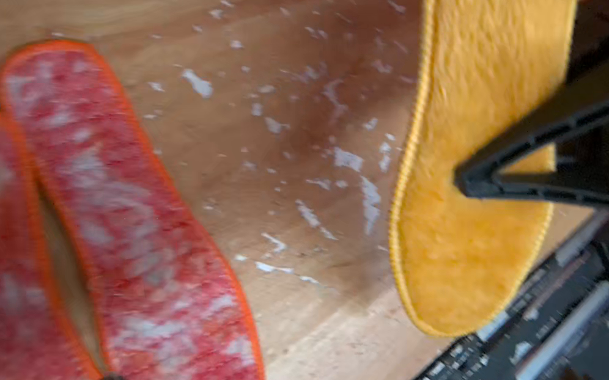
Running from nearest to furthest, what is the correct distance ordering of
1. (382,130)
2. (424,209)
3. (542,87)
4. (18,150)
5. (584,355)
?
(542,87) < (424,209) < (18,150) < (382,130) < (584,355)

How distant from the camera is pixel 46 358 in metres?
0.208

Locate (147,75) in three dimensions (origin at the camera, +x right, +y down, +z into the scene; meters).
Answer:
(-0.093, -0.065, 0.249)

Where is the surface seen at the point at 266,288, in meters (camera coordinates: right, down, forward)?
(-0.022, 0.056, 0.257)

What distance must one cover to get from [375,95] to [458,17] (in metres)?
0.157

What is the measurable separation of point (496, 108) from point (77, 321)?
223 millimetres

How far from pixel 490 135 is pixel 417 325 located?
9.6 cm

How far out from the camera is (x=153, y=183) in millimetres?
237

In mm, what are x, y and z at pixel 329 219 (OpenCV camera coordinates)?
(18, 18, 278)

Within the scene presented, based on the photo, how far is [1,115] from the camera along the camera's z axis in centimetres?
21.4

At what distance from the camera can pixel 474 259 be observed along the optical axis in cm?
20.7

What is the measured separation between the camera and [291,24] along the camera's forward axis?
289 millimetres

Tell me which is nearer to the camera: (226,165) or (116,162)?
(116,162)

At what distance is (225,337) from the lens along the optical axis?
0.780ft

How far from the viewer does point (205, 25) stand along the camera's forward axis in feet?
0.871

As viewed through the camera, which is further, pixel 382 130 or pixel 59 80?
pixel 382 130

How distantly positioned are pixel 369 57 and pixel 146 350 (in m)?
0.235

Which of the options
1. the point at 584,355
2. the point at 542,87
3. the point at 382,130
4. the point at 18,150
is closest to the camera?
the point at 542,87

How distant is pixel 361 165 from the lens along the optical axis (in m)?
0.293

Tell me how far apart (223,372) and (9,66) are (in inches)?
7.48

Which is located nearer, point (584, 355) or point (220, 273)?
point (220, 273)

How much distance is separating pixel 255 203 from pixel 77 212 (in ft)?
0.315

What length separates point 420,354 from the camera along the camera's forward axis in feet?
0.948
